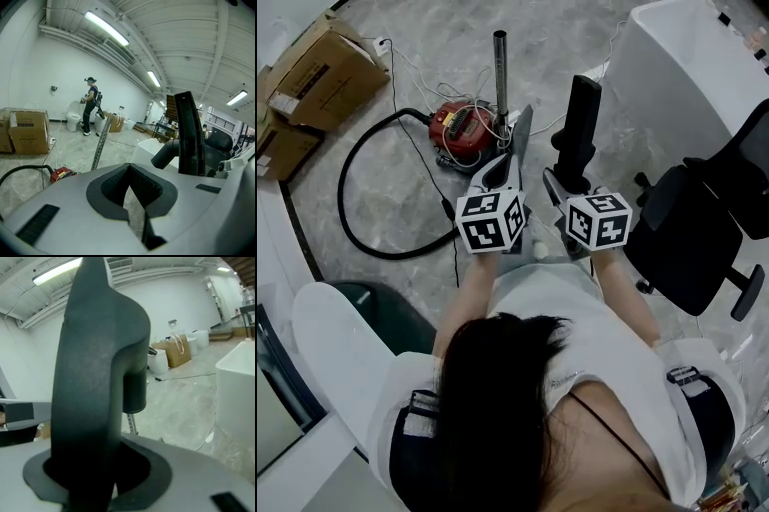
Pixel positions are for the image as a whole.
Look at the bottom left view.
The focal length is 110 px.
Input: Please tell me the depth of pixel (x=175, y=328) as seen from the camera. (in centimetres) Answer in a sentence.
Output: Looking through the camera, pixel (x=175, y=328) is about 310.4 centimetres away.
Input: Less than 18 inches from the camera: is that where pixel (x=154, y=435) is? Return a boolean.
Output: false
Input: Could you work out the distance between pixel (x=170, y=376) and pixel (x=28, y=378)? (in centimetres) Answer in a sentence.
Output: The distance of pixel (x=170, y=376) from pixel (x=28, y=378) is about 289.5 centimetres.
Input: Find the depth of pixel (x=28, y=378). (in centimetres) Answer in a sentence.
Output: From where the picture was taken, pixel (x=28, y=378) is about 156.9 centimetres away.
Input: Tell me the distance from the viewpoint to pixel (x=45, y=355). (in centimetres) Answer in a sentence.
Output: Measured from the camera, pixel (x=45, y=355) is 226.5 centimetres away.
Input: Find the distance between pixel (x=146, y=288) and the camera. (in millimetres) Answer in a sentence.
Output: The camera sees pixel (x=146, y=288) at a depth of 2565 millimetres.
